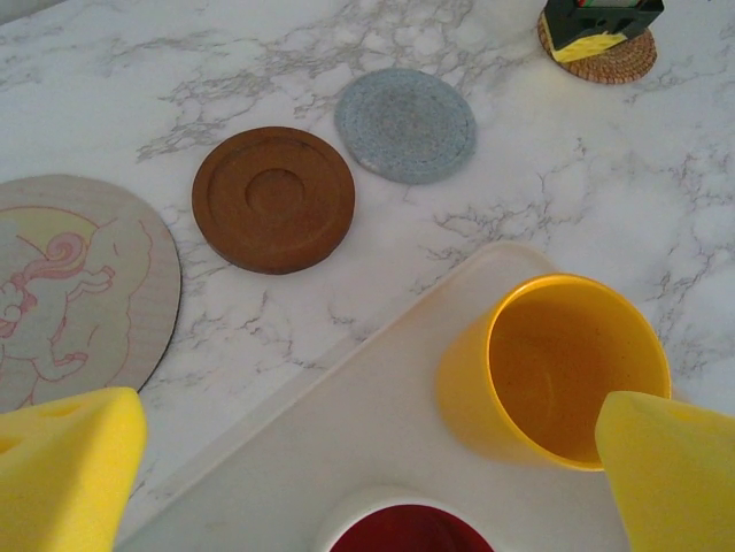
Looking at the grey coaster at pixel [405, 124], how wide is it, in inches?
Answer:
4.4 inches
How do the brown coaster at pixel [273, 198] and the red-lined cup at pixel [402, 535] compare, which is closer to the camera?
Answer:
the red-lined cup
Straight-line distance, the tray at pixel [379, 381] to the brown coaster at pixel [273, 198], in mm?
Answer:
140 millimetres
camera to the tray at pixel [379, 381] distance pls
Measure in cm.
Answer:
27.0 centimetres
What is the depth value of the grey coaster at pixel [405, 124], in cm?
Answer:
34.2 centimetres
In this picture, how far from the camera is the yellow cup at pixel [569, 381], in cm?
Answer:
25.4 centimetres
